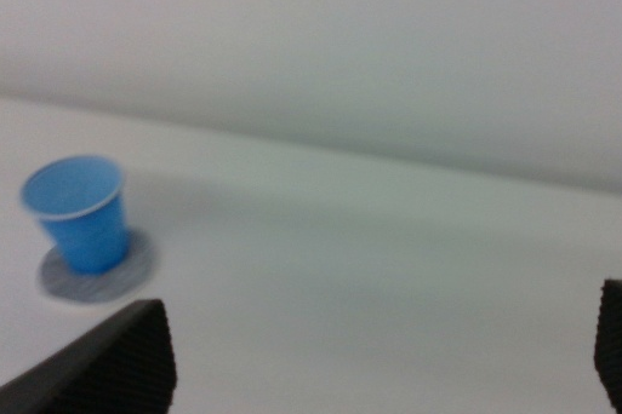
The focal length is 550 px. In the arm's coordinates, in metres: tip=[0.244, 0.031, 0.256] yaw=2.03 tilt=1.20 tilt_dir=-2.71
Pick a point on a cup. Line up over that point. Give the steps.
Cup: pixel (83, 212)
Going straight down, the gripper lands: below the image
Offset right in the image ≈ -0.203 m
Offset up in the image ≈ 0.225 m
Image right, in the arm's axes = (cos(yaw), sin(yaw)) = (cos(2.03), sin(2.03)) = (-0.443, 0.896)
Image up, in the arm's axes = (-sin(yaw), cos(yaw)) = (-0.896, -0.443)
Move = offset right × image right + offset up × image up = -0.203 × (-0.443, 0.896) + 0.225 × (-0.896, -0.443) = (-0.112, -0.282) m
Goal = tip + move = (0.244, 0.031) + (-0.112, -0.282) = (0.132, -0.251) m
Distance to move = √((-0.112)² + (-0.282)²) = 0.303 m
Already lined up (within 0.02 m)? 0.303 ≥ 0.02, so no
